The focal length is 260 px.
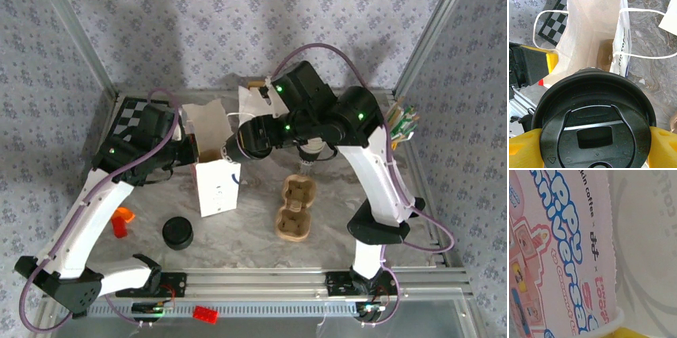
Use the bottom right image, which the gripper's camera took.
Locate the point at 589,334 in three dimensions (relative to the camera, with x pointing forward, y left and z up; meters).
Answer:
(0.080, 0.001, -0.024)

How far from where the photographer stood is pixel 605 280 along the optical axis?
86 millimetres

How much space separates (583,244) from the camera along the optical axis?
0.310 ft

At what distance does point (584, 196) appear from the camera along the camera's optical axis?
92 millimetres

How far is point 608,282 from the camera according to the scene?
86 millimetres

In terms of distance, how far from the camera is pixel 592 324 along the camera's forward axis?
0.320 ft

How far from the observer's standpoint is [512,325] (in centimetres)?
35.9

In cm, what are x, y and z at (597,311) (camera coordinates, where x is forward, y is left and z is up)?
(9.2, -0.2, -2.0)

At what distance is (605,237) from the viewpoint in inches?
3.39

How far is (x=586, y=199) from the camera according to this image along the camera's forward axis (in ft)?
0.300

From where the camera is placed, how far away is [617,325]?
0.083 meters

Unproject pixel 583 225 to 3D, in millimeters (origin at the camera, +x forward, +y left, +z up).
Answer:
(93, 3, 10)
